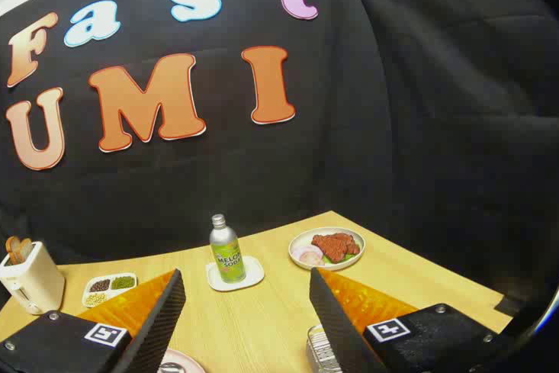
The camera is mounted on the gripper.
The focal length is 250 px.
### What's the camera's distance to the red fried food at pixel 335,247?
Around 0.565 metres.

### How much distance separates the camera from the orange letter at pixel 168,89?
Around 0.751 metres.

